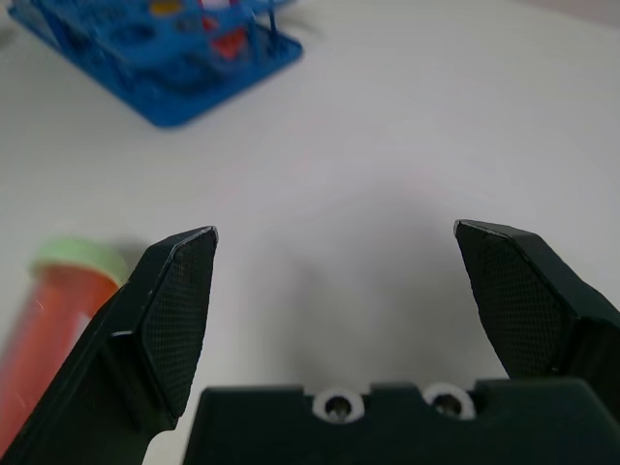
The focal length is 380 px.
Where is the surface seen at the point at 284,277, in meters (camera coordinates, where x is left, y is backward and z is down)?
(0.009, -0.165, 0.019)

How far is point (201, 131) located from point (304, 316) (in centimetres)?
13.9

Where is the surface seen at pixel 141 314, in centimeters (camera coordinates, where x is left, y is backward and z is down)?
(2.7, -6.3, 1.3)

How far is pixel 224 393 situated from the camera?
5.3 centimetres

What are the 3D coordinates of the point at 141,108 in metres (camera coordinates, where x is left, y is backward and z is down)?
(0.105, -0.243, -0.079)

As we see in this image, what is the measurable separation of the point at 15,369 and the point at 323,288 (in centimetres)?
11.7

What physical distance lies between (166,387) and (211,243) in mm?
41

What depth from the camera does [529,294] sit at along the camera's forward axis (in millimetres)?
71

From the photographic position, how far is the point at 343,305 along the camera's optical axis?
158 millimetres

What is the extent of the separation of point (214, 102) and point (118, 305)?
0.689 ft

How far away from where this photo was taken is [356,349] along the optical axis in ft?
0.480

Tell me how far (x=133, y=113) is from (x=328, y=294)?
0.588ft

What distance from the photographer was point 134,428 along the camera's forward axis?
6.4cm

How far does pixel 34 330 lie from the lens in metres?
0.142

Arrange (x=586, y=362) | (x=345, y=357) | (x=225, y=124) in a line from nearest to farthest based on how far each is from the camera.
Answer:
(x=586, y=362) < (x=345, y=357) < (x=225, y=124)

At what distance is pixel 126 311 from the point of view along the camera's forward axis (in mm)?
63

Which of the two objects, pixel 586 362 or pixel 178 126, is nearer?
pixel 586 362

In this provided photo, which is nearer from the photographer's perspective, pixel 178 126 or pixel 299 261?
pixel 299 261

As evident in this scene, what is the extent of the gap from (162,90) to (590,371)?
266mm

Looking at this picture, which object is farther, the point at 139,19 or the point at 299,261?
the point at 139,19

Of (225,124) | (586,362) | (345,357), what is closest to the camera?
(586,362)

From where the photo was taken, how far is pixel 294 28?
30.4 centimetres

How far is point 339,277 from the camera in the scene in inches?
6.54
